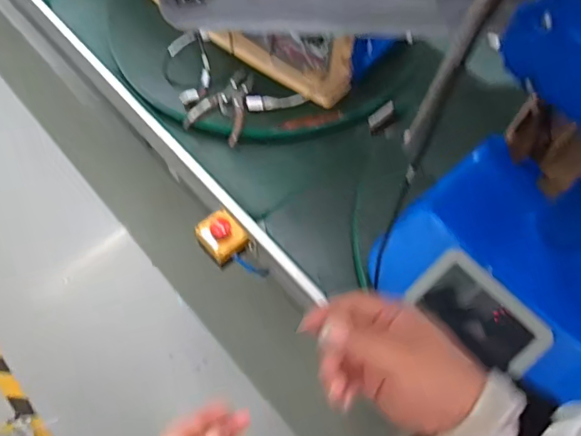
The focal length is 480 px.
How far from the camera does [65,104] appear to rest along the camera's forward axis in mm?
1571

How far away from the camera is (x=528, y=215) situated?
798 mm

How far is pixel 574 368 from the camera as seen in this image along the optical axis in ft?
2.259

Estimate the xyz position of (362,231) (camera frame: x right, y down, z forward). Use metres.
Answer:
(0.122, 0.023, 0.819)

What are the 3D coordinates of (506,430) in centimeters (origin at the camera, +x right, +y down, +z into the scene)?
(15.1, 14.9, 33.5)

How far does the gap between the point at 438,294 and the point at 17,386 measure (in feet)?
3.765

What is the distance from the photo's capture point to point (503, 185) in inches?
31.79

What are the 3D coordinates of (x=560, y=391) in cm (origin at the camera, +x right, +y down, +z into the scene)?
(39.8, 25.6, 70.9)

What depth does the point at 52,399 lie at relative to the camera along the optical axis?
125.6 centimetres

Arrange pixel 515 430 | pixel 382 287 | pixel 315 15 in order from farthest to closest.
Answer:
pixel 382 287 → pixel 315 15 → pixel 515 430

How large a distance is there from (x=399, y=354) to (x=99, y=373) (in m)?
1.168

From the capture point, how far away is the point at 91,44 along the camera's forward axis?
107.4 centimetres

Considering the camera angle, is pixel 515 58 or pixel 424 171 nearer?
pixel 515 58

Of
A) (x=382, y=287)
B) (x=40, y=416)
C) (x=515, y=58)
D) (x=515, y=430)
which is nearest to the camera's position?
(x=515, y=430)

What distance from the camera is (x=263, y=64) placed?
98.8 centimetres

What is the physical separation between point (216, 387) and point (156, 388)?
164 millimetres

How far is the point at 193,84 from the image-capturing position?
973 millimetres

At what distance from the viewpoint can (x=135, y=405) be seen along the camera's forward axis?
1291 millimetres

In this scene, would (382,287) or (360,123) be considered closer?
(382,287)

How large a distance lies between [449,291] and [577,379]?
58.9 centimetres

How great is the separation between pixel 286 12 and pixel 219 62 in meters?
0.544

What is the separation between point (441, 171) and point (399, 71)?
8.57 inches

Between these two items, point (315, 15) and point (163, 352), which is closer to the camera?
point (315, 15)
